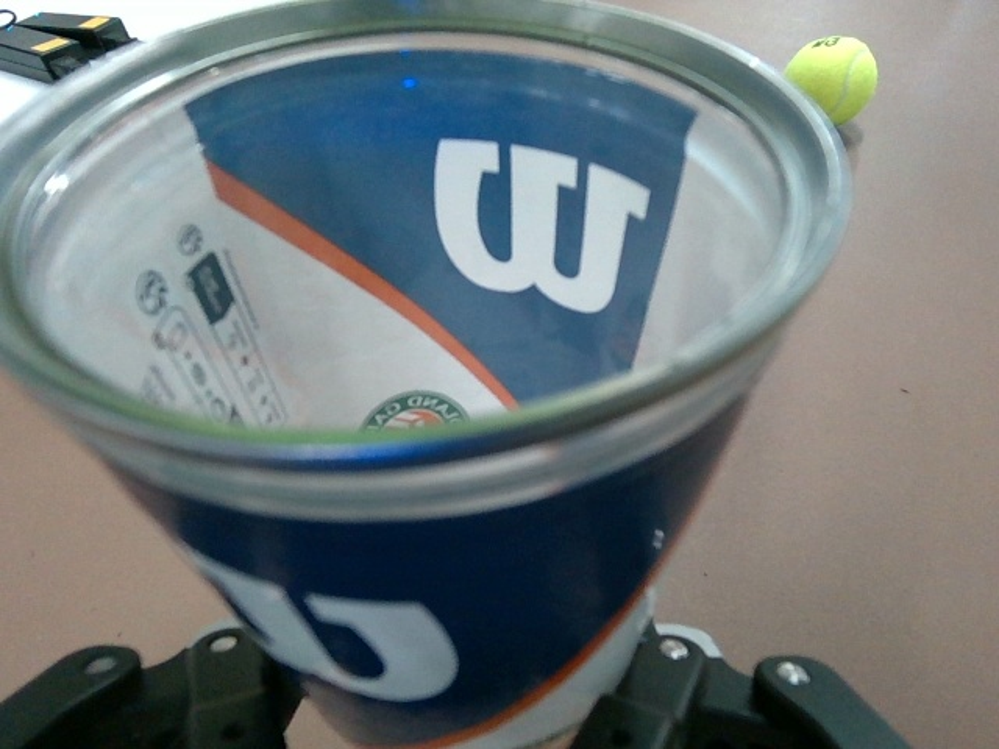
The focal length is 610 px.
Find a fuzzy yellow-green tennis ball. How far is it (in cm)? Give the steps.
Location: (834, 69)
Edge pixels: (808, 43), (868, 101)
Span in the image = sqrt((868 - 808)**2 + (101 - 43)**2) = 83 px
Actual span ~ 6.5 cm
Depth = focal length * actual span / span in the image = 610 * 6.5 / 83 = 47.8 cm
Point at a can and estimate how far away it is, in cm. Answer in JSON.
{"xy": [411, 295], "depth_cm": 16.9}
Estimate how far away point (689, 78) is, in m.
0.115
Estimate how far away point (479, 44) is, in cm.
13.4
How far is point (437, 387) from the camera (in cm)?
18.6
